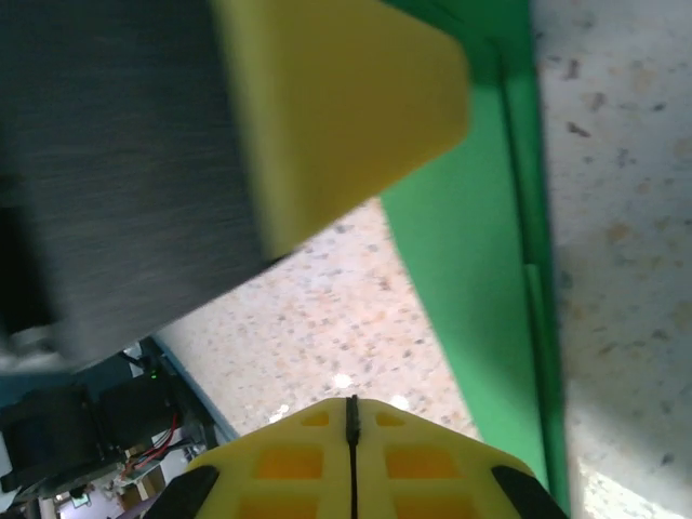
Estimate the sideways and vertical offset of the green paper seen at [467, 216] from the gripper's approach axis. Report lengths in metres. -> right by 0.026 / up by 0.039
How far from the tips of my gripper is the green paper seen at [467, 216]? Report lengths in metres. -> 0.052
